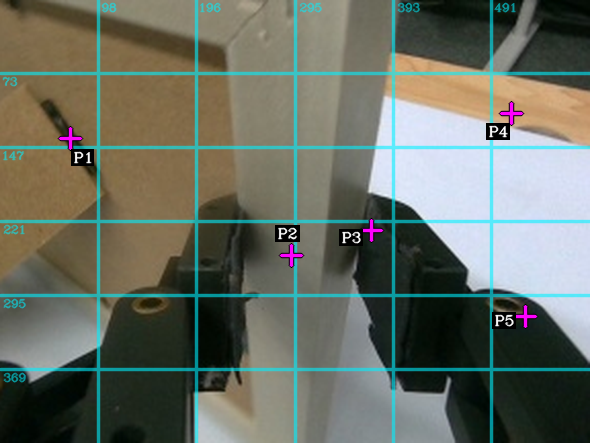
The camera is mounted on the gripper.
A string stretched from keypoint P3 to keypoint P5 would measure 3.4cm.
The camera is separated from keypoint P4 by 36.8cm.
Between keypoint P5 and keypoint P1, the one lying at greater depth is keypoint P1.
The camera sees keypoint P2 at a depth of 9.3cm.
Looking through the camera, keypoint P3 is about 9.5cm away.
